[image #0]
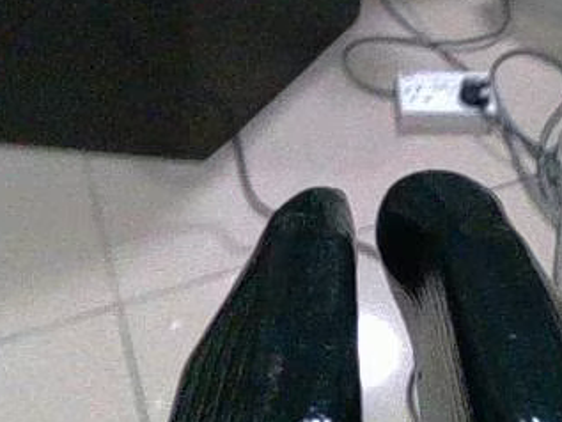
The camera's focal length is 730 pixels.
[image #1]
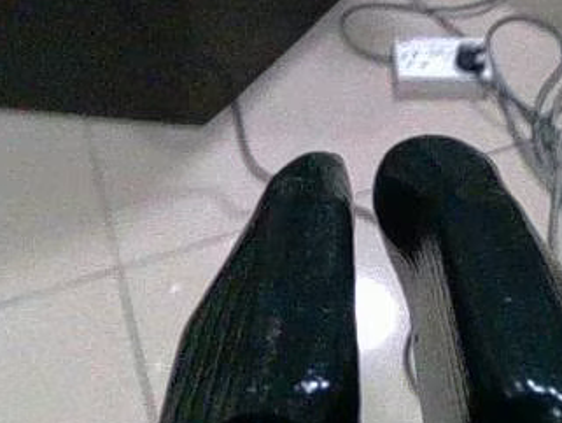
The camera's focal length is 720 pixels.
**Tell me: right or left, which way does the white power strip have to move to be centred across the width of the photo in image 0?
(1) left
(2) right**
1

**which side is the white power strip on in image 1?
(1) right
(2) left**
1

